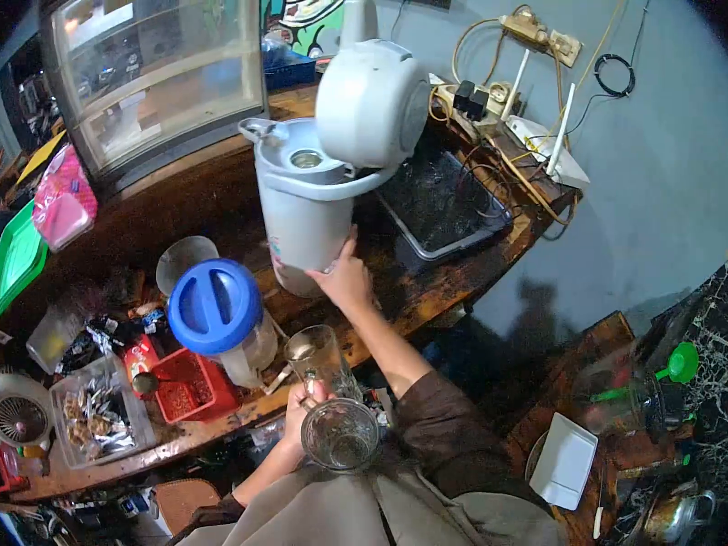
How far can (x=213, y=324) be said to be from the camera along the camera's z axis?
0.981ft

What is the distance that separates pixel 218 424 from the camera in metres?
0.42

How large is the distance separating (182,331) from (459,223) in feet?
1.92

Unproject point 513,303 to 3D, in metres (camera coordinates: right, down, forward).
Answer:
(0.550, 0.108, 0.919)

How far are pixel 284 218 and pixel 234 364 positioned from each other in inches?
8.41

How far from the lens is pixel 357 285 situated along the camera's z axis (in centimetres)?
45.4

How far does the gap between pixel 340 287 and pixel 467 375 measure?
1.05 metres

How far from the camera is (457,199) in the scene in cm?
65.2

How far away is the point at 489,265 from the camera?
73.1 centimetres

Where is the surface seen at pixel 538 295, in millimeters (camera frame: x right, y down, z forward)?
(604, 75, 833)

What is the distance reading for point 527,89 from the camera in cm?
49.7

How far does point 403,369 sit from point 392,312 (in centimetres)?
25.1

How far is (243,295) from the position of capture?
1.059 feet

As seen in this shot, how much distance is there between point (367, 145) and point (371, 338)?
273 mm

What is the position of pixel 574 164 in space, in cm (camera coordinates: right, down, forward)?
(47.1, -24.8, 46.1)

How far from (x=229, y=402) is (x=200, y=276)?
0.27 m

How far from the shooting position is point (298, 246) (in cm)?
44.1

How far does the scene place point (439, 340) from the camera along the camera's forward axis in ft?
4.25
